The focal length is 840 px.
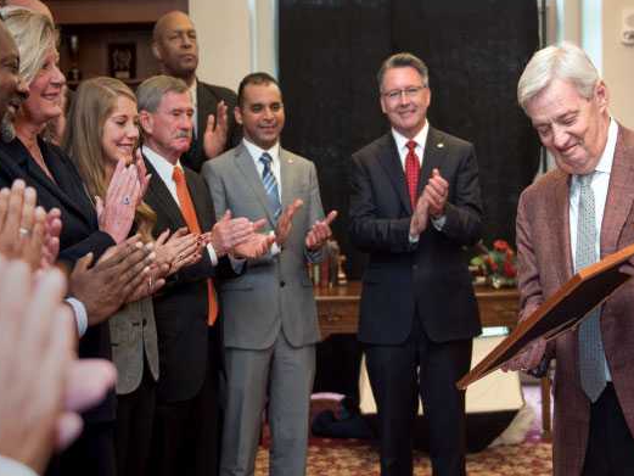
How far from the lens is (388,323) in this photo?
3393 mm

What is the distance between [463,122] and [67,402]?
6.02 m

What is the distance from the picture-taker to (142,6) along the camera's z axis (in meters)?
6.16

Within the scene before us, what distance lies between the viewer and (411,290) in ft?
11.1

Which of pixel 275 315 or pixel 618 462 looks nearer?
pixel 618 462

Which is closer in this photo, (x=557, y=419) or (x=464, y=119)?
(x=557, y=419)

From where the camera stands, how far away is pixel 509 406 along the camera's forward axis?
4.81 metres

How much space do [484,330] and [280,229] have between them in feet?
9.86

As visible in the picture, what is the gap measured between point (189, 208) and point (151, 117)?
0.36m

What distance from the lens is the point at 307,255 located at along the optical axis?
3496mm

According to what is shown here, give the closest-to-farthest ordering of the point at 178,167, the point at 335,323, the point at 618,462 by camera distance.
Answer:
the point at 618,462, the point at 178,167, the point at 335,323

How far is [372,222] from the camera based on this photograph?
11.2ft

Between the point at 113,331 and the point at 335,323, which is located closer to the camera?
the point at 113,331

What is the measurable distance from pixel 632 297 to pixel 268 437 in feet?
12.0

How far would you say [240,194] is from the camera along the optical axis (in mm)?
3463

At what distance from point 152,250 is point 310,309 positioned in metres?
1.32

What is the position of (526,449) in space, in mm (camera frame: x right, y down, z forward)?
(1225, 1240, 4924)

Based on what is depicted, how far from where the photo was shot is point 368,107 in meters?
6.40

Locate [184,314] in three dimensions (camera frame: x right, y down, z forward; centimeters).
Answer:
(-45, 26, 282)

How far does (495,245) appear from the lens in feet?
17.6

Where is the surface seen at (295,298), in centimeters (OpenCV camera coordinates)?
(-9, 25, 339)

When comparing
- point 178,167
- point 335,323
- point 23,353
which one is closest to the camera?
point 23,353

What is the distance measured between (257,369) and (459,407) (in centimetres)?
82
